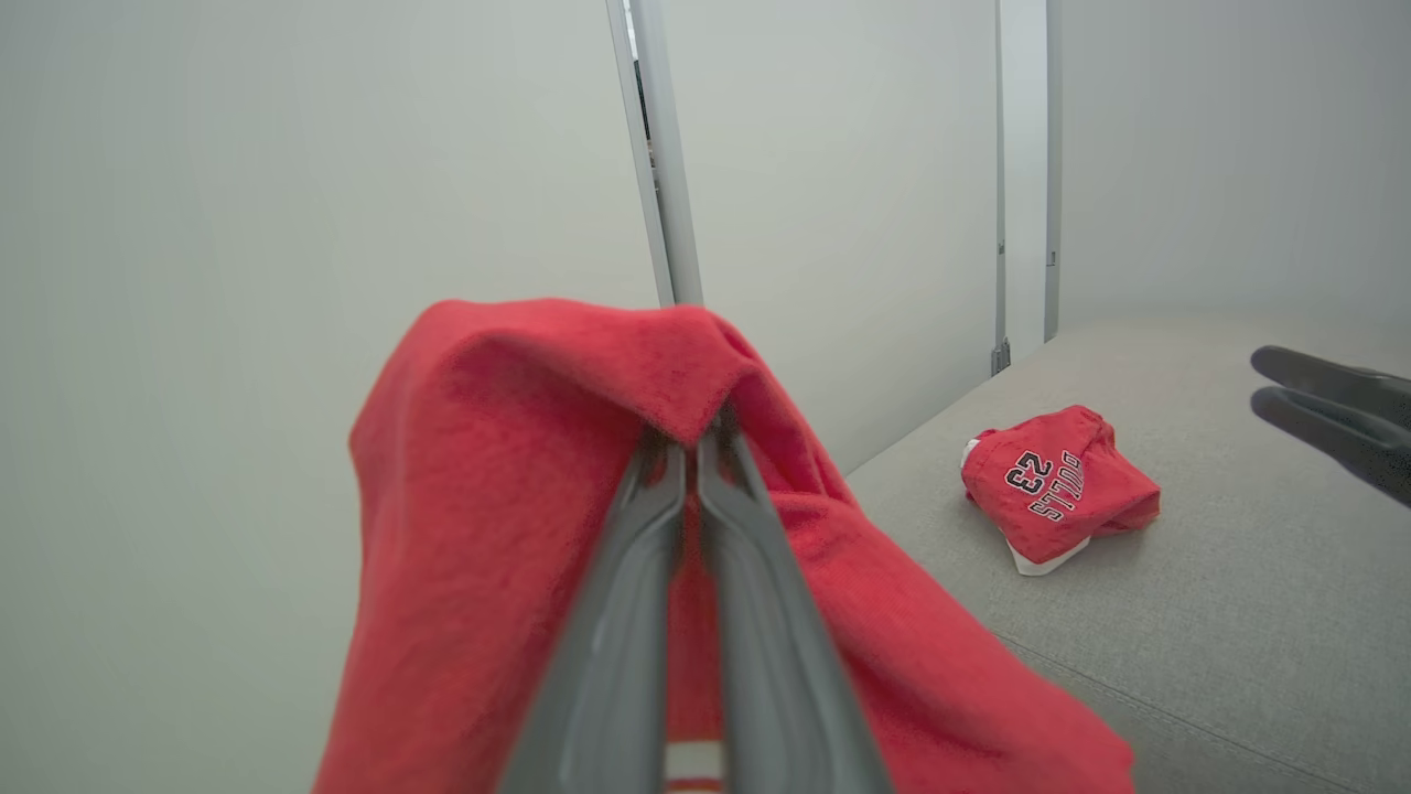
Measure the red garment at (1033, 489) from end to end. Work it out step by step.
True size ≈ 12.6 cm
Edge pixels: (981, 508), (1124, 458)
Size in the image = √((1124 − 981)² + (508 − 458)²) = 151 px
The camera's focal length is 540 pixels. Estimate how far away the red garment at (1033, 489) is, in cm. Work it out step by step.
Depth = focal length × true size / size in the image = 540 × 12.6 / 151 = 45.1 cm
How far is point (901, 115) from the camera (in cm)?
101.3
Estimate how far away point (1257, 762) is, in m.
0.301
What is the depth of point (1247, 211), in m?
0.939
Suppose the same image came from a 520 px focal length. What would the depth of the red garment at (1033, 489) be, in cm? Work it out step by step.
Depth = focal length × true size / size in the image = 520 × 12.6 / 151 = 43.4 cm
